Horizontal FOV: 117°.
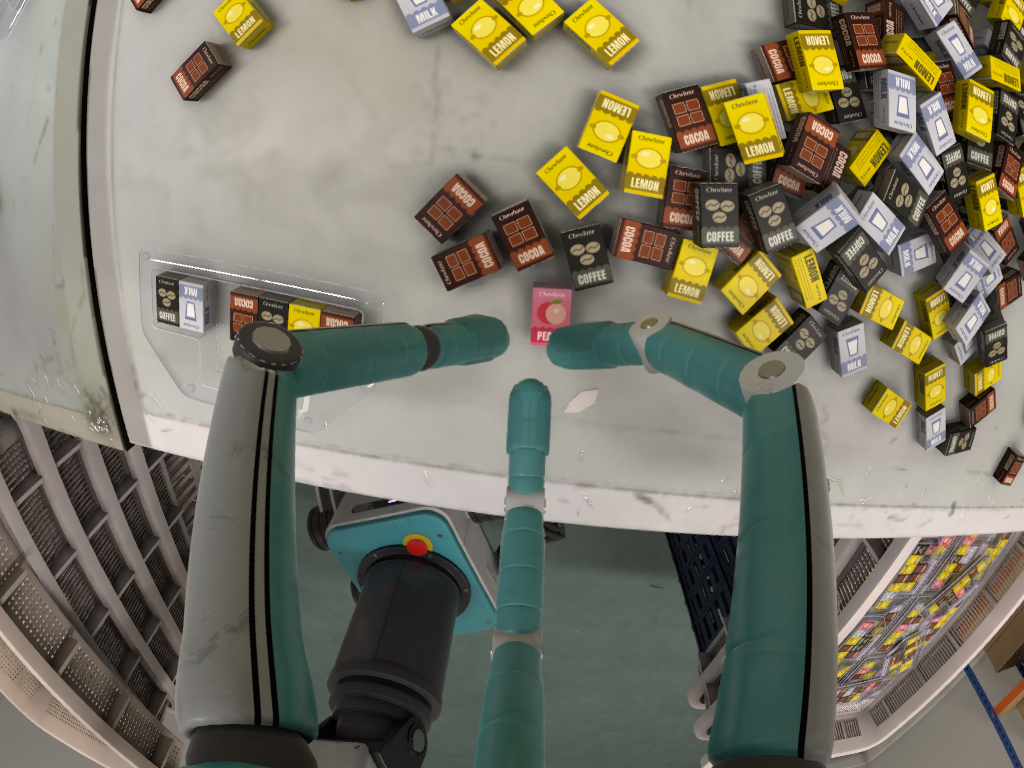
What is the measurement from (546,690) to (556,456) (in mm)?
1698

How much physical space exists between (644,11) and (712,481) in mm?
231

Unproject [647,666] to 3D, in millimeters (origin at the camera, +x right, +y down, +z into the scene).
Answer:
(463, 966, 1484)

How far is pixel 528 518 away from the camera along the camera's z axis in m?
0.157

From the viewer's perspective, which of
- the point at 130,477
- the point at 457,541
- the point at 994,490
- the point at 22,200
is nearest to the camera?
the point at 22,200

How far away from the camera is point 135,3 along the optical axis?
0.145 meters

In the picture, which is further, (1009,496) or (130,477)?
(130,477)

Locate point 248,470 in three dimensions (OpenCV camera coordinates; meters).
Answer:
(-0.037, 0.012, 0.064)

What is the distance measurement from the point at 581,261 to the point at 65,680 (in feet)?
2.077

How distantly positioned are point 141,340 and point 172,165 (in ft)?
0.343

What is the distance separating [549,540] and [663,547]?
13.49 inches

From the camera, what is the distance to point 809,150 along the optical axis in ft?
0.519

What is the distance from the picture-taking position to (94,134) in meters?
0.184

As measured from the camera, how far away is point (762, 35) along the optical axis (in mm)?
159

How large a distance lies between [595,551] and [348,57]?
125.9 cm

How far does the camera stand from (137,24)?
0.160 metres

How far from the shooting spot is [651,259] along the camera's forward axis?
0.194m

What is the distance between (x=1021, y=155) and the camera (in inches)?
5.33

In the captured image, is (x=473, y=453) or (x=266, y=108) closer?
(x=266, y=108)

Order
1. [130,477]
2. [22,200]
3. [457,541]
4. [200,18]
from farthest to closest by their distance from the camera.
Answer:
[457,541] > [130,477] > [22,200] > [200,18]

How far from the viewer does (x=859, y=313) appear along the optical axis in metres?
0.196

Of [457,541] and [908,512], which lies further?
[457,541]

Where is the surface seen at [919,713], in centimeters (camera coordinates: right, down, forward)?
(229.3, 185.4, 170.7)
